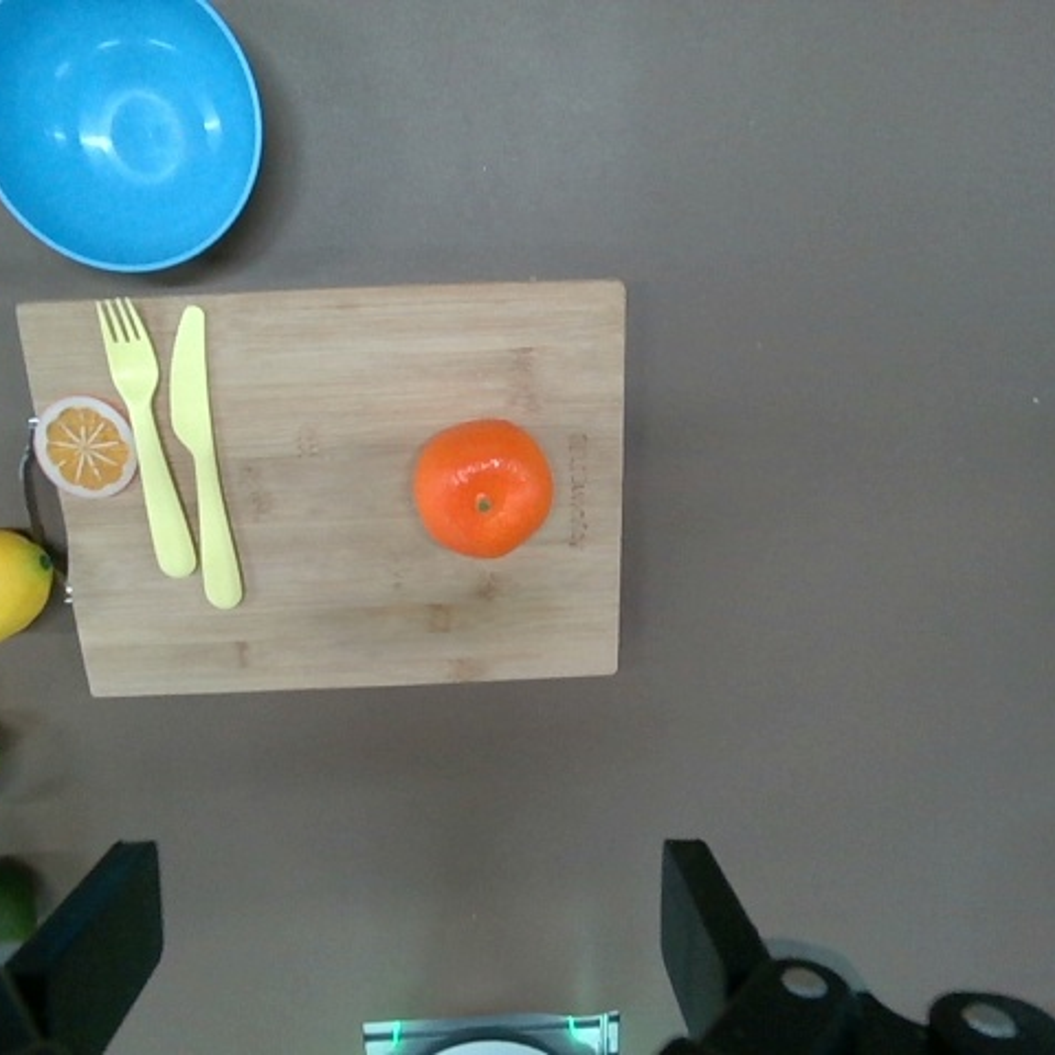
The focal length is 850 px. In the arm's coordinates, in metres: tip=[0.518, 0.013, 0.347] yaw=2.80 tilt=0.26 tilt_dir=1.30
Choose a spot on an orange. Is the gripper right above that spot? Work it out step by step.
Orange: pixel (482, 486)
Spot straight below the gripper: (433, 462)
Error right in the picture: about 0.025 m
Error up in the picture: about -0.010 m
Picture right, in the arm's axes = (cos(yaw), sin(yaw)) = (cos(2.80), sin(2.80)) = (-0.942, 0.335)
Picture up, in the arm's axes = (-sin(yaw), cos(yaw)) = (-0.335, -0.942)
Move = error right * picture right + error up * picture up = 0.025 * (-0.942, 0.335) + (-0.010) * (-0.335, -0.942) = (-0.020, 0.018) m
Target = tip + move = (0.518, 0.013) + (-0.020, 0.018) = (0.498, 0.031) m
Length of the move = sqrt((-0.020)^2 + 0.018^2) = 0.027 m
Lined up (within 0.02 m)? 0.027 >= 0.02, so no
